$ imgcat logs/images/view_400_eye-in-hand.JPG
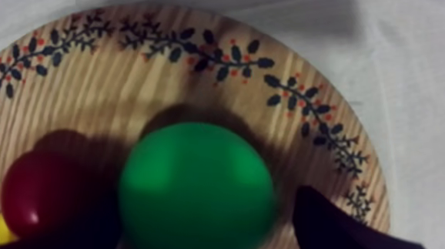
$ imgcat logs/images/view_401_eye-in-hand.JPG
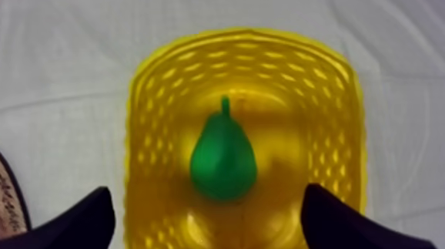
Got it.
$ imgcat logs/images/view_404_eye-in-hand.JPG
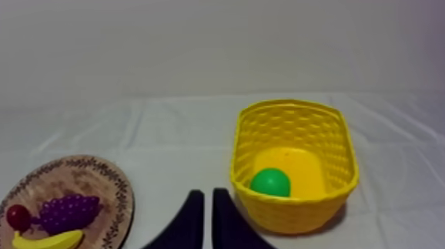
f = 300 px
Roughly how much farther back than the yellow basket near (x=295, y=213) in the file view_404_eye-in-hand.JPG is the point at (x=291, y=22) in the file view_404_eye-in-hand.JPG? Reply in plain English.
Estimated 26.4 cm.

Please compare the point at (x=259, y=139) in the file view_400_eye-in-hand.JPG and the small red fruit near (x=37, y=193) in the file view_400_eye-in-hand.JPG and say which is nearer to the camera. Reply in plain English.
The small red fruit near (x=37, y=193) in the file view_400_eye-in-hand.JPG is closer.

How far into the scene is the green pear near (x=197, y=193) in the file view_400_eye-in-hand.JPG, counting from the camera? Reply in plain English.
I'd say 9.9 cm.

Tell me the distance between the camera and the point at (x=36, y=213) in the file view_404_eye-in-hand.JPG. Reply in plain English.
45.7 cm.

